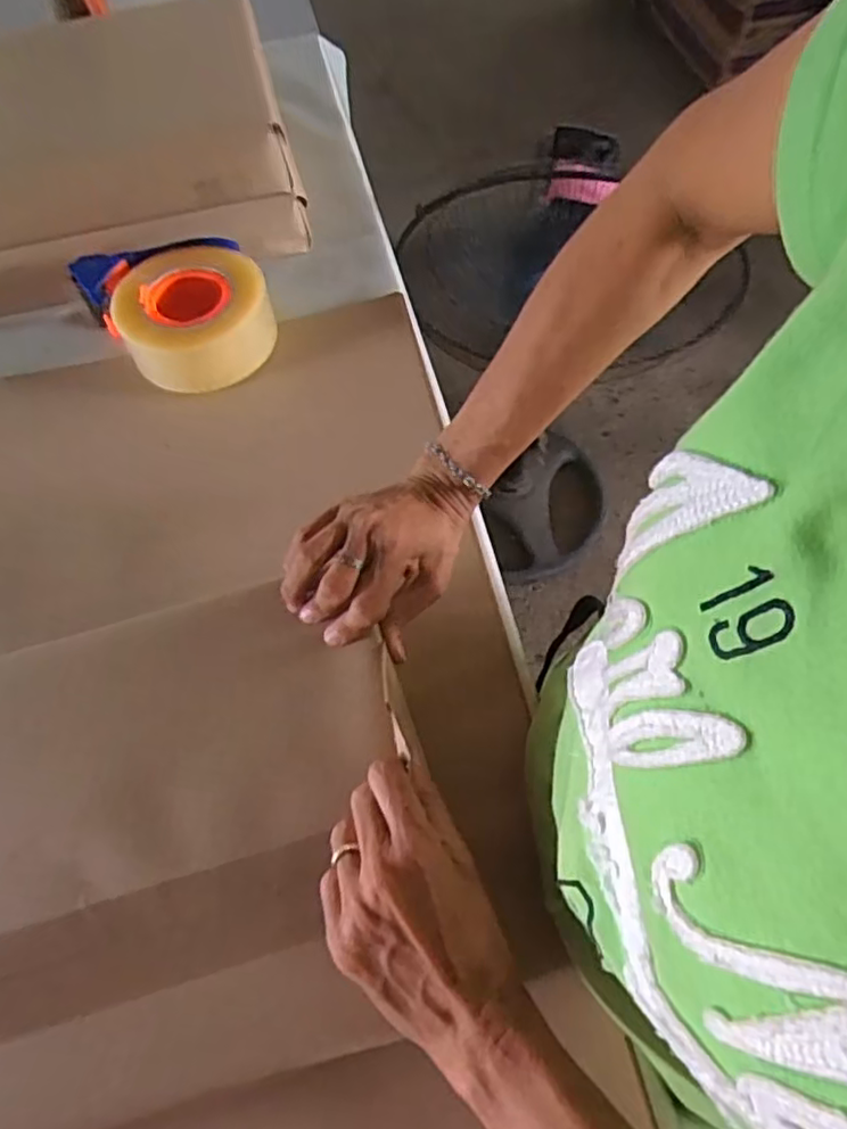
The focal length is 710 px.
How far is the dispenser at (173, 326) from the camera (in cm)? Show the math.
Endpoints: (84, 302), (272, 304)
True span ≈ 16.3 cm
Span in the image = √((272 - 84)² + (304 - 302)²) = 188 px
Depth = focal length × true span / span in the image = 710 × 16.3 / 188 = 61.6 cm
